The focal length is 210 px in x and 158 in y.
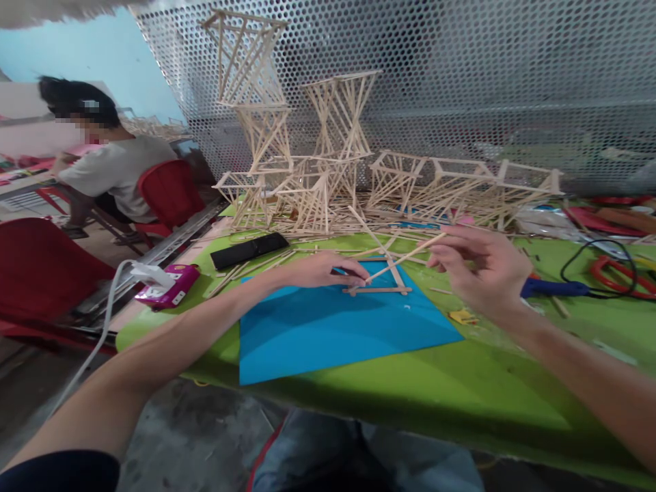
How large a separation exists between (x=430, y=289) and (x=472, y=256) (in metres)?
0.131

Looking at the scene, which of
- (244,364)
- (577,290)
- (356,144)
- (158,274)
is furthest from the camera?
(356,144)

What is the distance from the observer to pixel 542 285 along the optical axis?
368 mm

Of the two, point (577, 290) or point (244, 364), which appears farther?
point (577, 290)

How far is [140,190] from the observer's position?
0.979 meters

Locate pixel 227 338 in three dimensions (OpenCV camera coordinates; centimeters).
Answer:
(-14.6, 17.7, 29.5)

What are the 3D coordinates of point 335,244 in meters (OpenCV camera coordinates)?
(0.015, -0.004, 0.479)

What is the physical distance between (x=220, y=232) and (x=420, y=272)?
464mm

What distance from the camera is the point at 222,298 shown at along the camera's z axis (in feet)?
0.913

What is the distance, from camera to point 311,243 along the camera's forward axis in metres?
0.479

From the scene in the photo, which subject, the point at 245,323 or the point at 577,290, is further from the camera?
the point at 577,290

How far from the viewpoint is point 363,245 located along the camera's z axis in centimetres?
47.8

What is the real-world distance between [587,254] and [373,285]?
0.428 meters

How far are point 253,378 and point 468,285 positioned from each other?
0.288m

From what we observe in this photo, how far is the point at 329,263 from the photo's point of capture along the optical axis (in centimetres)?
32.2

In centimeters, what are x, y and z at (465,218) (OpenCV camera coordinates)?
(32.9, -8.7, 55.8)

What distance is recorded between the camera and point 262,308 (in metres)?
0.336

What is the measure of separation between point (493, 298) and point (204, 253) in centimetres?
48.8

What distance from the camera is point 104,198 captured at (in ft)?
4.169

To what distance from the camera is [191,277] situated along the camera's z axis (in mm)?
370

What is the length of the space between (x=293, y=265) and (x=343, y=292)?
11.4cm

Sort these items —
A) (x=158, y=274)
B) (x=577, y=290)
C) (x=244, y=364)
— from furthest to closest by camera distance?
(x=577, y=290) → (x=158, y=274) → (x=244, y=364)
